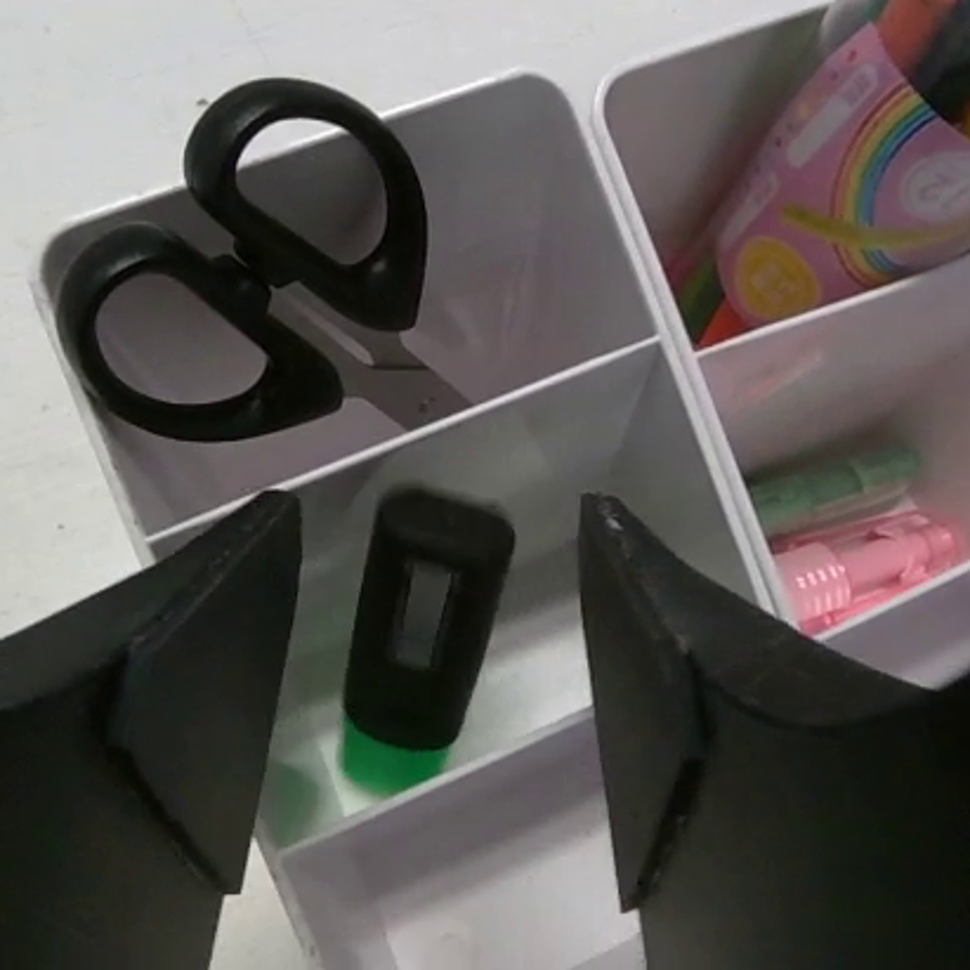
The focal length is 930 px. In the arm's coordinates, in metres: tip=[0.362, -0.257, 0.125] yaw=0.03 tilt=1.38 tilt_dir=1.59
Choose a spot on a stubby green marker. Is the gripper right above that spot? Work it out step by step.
Stubby green marker: pixel (418, 640)
Where the gripper would land: (434, 550)
Error right in the image ~ -0.002 m
Error up in the image ~ -0.013 m
Image right, in the arm's axes = (cos(yaw), sin(yaw)) = (cos(0.03), sin(0.03)) = (1.000, 0.030)
Image up, in the arm's axes = (-sin(yaw), cos(yaw)) = (-0.030, 1.000)
Move = error right * image right + error up * image up = -0.002 * (1.000, 0.030) + (-0.013) * (-0.030, 1.000) = (-0.002, -0.013) m
Goal = tip + move = (0.362, -0.257) + (-0.002, -0.013) = (0.360, -0.270) m
Length of the move = sqrt((-0.002)**2 + (-0.013)**2) = 0.013 m
Lined up (within 0.02 m)? 0.013 < 0.02, so yes
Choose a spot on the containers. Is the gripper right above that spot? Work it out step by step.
Containers: pixel (510, 239)
Where the gripper would land: (434, 550)
Error right in the image ~ 0.015 m
Error up in the image ~ 0.066 m
Image right, in the arm's axes = (cos(yaw), sin(yaw)) = (cos(0.03), sin(0.03)) = (1.000, 0.030)
Image up, in the arm's axes = (-sin(yaw), cos(yaw)) = (-0.030, 1.000)
Move = error right * image right + error up * image up = 0.015 * (1.000, 0.030) + 0.066 * (-0.030, 1.000) = (0.013, 0.066) m
Goal = tip + move = (0.362, -0.257) + (0.013, 0.066) = (0.375, -0.191) m
Length of the move = sqrt(0.013**2 + 0.066**2) = 0.067 m
Lined up (within 0.02 m)? 0.067 >= 0.02, so no
